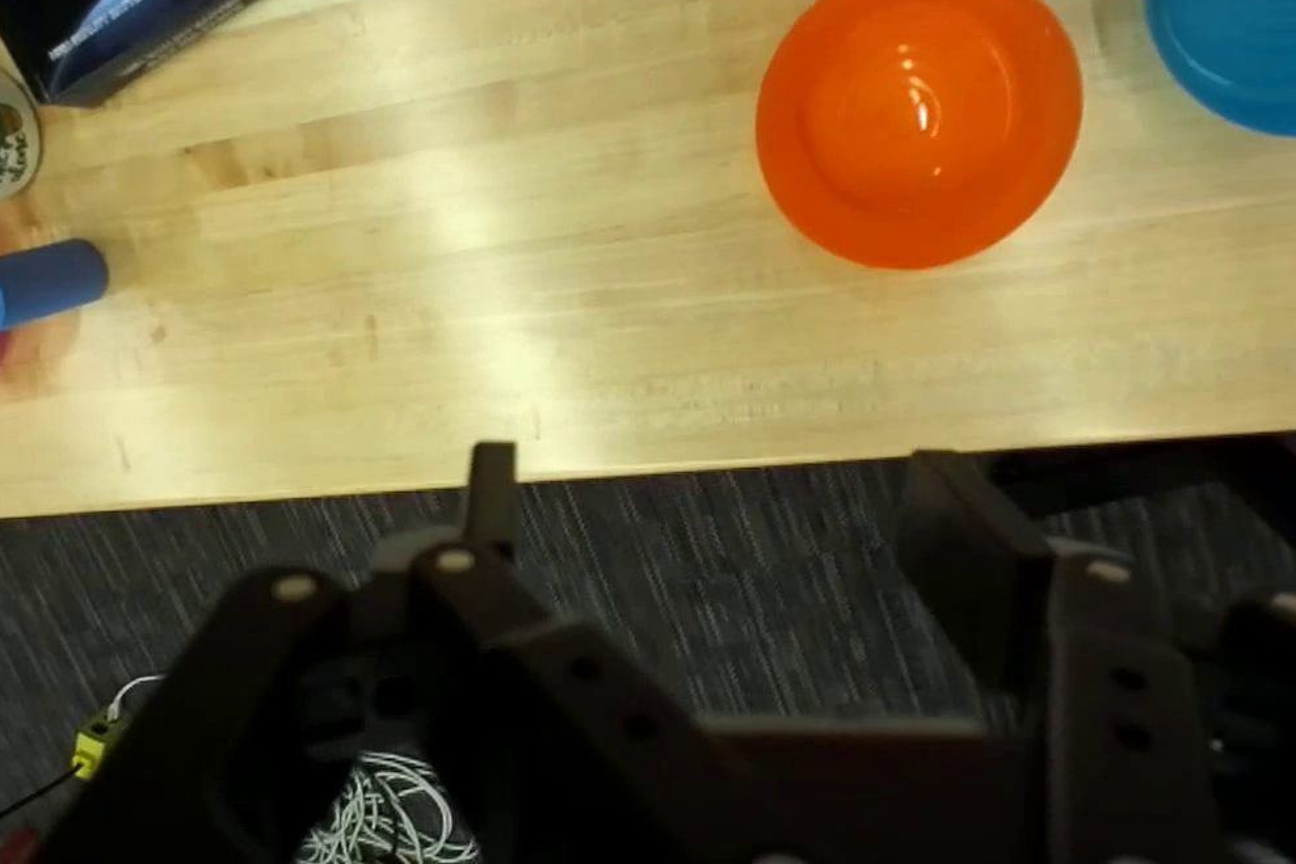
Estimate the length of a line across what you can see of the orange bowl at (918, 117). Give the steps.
Real size ≈ 12.4 cm
Opposite edges: (757, 114), (1081, 114)
Size in the image = 1081 - 757 = 324 px
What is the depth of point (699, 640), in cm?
172.4
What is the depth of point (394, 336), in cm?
53.0
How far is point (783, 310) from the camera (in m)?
0.47
